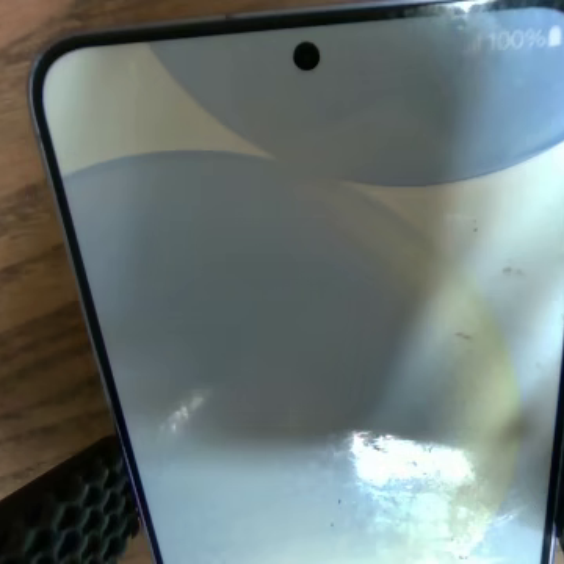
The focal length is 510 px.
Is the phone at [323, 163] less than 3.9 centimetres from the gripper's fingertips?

No

